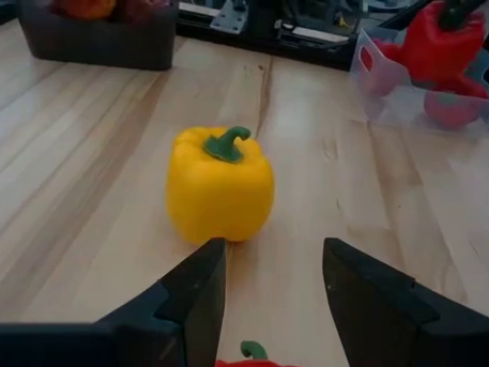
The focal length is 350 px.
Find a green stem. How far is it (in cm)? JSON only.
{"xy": [220, 149], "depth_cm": 22.5}
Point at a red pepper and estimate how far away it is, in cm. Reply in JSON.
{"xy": [440, 51], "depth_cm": 38.4}
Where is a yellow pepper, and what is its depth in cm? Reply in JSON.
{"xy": [220, 182], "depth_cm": 20.9}
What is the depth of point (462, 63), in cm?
39.7
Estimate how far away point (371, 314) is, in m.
0.07
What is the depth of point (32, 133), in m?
0.32
